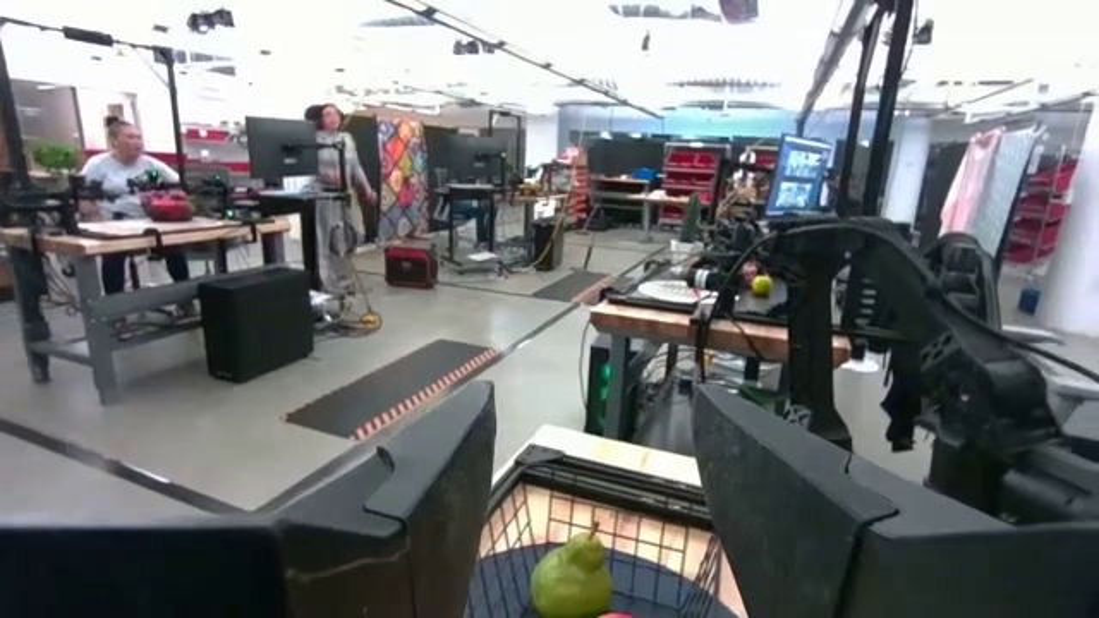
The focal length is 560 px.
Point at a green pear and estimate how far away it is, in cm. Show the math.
Position in the image: (570, 581)
Opposite edges: (531, 587), (607, 569)
Size in the image = √((607 − 531)² + (587 − 569)²) = 78 px
Actual size ≈ 7.7 cm
Distance from the camera = focal length × actual size / size in the image = 560 × 7.7 / 78 = 55.3 cm
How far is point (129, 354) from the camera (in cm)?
352.7
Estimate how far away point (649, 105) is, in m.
5.493
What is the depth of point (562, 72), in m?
5.461
